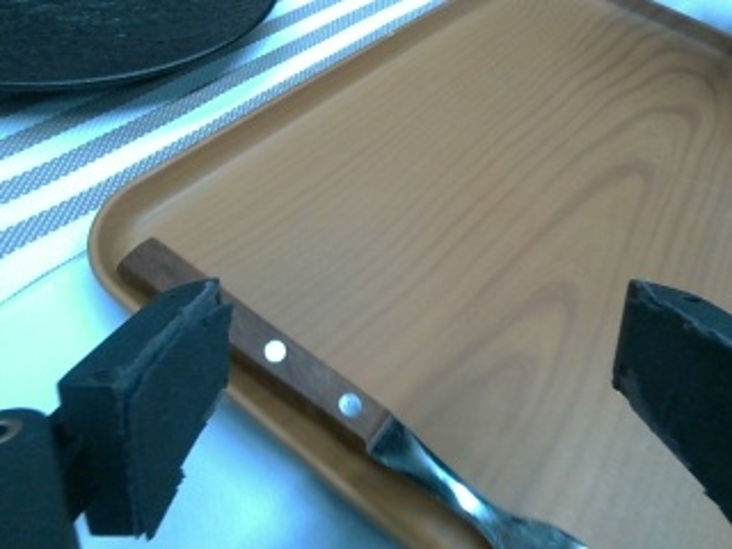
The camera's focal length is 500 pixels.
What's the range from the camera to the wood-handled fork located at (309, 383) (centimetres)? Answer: 14.1 cm
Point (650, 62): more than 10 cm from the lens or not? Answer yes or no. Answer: yes
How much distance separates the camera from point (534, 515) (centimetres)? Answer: 13.8 cm
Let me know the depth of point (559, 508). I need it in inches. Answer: 5.5 in
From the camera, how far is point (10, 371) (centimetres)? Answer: 14.5 cm
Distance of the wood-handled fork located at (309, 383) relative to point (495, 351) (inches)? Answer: 2.6 in
